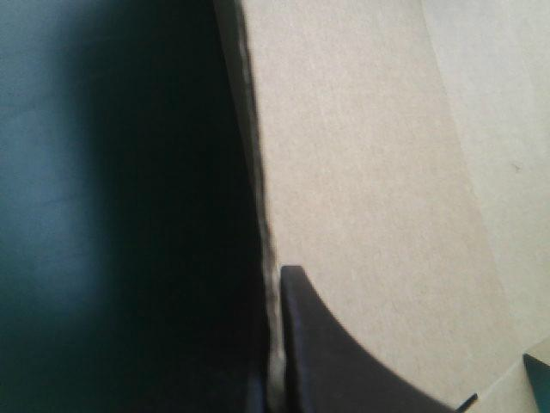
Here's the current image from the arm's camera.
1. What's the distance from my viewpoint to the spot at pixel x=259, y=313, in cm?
9.0 centimetres
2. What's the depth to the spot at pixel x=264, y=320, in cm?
9.0 centimetres
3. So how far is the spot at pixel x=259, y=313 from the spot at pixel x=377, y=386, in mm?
32 millimetres
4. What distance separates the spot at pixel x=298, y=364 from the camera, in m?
0.072 metres
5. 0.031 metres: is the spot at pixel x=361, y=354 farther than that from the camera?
Yes
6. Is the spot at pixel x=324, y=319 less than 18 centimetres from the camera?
Yes
